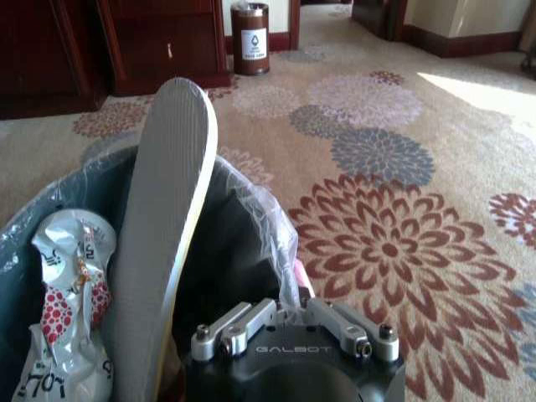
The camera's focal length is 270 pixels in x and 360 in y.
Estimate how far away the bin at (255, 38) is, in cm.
154.3
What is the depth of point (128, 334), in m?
0.198
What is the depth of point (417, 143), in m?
1.081
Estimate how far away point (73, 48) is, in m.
1.200
